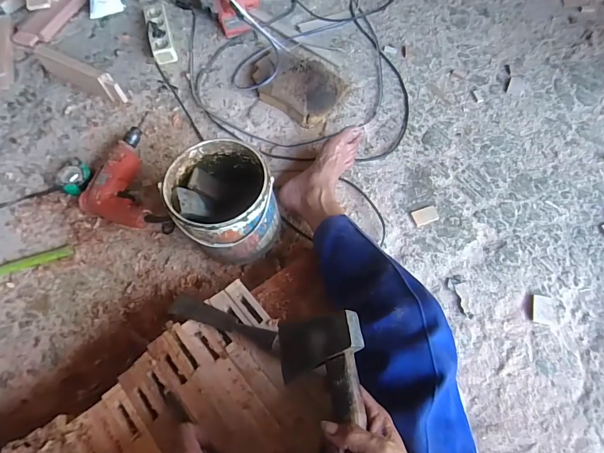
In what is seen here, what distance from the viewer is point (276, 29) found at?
1.115 metres

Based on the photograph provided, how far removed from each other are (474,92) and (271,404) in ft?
2.921

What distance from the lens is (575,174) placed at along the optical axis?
0.860 metres

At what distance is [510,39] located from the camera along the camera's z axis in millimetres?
1071

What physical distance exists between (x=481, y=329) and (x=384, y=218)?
0.977ft

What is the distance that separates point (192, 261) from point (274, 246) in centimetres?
17.0

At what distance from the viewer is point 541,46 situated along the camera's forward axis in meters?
1.040

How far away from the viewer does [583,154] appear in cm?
88.3

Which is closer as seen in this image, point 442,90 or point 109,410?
point 109,410

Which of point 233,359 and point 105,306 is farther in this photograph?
point 105,306

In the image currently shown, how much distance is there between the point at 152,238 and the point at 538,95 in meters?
1.008

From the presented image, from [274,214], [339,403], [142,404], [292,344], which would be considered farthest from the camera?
[274,214]

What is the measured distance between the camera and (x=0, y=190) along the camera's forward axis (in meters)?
0.921

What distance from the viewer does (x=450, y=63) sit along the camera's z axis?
3.401 ft

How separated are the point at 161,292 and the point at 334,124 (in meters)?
0.552

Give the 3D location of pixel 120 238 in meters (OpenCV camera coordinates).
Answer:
(-0.375, 0.026, 0.858)

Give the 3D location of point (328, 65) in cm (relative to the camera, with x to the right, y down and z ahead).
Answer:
(7.3, -43.3, 104.7)

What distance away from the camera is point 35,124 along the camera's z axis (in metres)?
1.009

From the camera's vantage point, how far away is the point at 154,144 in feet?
3.166

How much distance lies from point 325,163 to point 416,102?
1.139ft

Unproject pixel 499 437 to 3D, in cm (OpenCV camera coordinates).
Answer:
(34.1, 36.5, 64.3)

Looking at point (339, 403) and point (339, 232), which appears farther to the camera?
point (339, 232)

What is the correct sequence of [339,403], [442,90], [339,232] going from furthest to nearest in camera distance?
[442,90] > [339,232] > [339,403]
